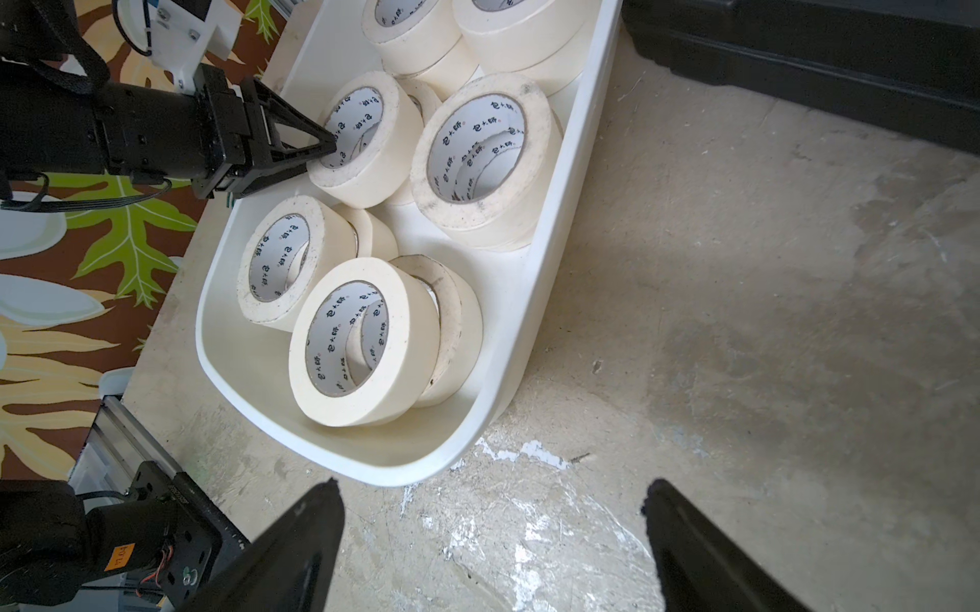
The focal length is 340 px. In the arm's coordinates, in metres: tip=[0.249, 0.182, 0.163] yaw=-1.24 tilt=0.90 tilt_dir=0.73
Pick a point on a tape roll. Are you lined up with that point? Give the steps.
Tape roll: at (485, 158)
Going straight down, the gripper lands at: (592, 465)
Gap right in the image ≈ -0.072 m
Gap up in the image ≈ 0.246 m
Image right, in the arm's axes = (cos(yaw), sin(yaw)) = (cos(-1.24), sin(-1.24)) = (0.325, -0.946)
Image up, in the arm's axes = (-sin(yaw), cos(yaw)) = (0.946, 0.325)
Move = gap right × image right + gap up × image up = -0.072 × (0.325, -0.946) + 0.246 × (0.946, 0.325) = (0.209, 0.148) m
New position = tip + move = (0.249, 0.182) + (0.209, 0.148) = (0.458, 0.330) m
Length of the move = √(0.209² + 0.148²) = 0.256 m
Lined up (within 0.02 m)? 0.256 ≥ 0.02, so no
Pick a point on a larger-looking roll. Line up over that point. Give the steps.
Larger-looking roll: at (512, 32)
Going straight down, the gripper lands at: (592, 465)
Gap right in the image ≈ -0.020 m
Gap up in the image ≈ 0.290 m
Image right, in the arm's axes = (cos(yaw), sin(yaw)) = (cos(-1.24), sin(-1.24)) = (0.325, -0.946)
Image up, in the arm's axes = (-sin(yaw), cos(yaw)) = (0.946, 0.325)
Move = gap right × image right + gap up × image up = -0.020 × (0.325, -0.946) + 0.290 × (0.946, 0.325) = (0.268, 0.113) m
New position = tip + move = (0.249, 0.182) + (0.268, 0.113) = (0.517, 0.295) m
Length of the move = √(0.268² + 0.113²) = 0.291 m
Lined up to begin with (within 0.02 m)? 0.291 ≥ 0.02, so no
